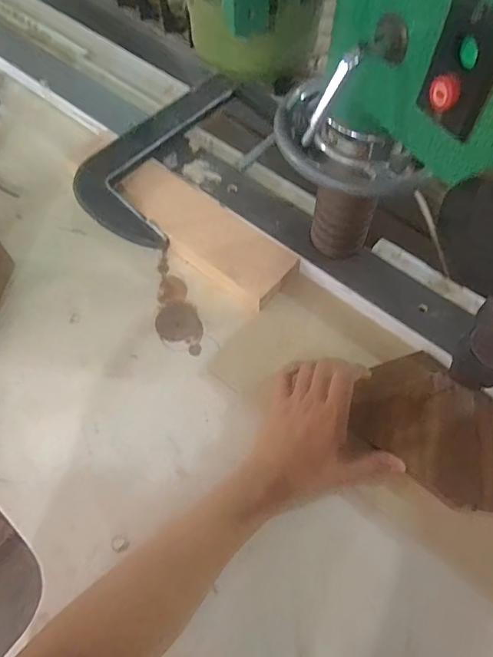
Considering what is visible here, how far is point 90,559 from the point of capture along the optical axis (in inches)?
17.24

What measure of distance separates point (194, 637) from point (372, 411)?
0.264m

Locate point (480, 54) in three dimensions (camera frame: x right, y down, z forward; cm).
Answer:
(13.2, -15.5, 24.7)

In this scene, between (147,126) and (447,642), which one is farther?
(147,126)

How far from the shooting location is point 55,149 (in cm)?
68.0

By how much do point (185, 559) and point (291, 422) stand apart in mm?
154

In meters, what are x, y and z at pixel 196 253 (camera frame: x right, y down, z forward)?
(-0.065, -0.097, 0.580)

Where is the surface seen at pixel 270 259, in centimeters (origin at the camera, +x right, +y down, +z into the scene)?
(3.0, -8.6, 55.8)

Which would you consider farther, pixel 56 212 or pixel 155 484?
pixel 56 212

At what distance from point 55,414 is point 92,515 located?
0.391 ft

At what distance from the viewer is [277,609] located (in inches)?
16.15

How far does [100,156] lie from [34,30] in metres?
0.451

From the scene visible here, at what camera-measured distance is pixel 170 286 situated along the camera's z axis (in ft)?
1.901

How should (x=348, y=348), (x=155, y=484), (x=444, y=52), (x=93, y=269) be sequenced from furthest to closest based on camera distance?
(x=93, y=269)
(x=348, y=348)
(x=155, y=484)
(x=444, y=52)

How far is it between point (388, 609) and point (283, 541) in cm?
10.9

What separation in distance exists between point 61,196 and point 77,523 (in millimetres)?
442

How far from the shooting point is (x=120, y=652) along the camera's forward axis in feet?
1.158

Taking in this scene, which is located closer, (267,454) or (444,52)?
(444,52)

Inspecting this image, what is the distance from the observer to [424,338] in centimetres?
51.9

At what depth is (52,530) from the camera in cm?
44.7

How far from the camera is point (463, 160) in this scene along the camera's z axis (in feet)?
0.958

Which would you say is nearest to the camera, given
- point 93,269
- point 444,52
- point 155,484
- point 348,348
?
point 444,52

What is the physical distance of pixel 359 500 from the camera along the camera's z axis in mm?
440
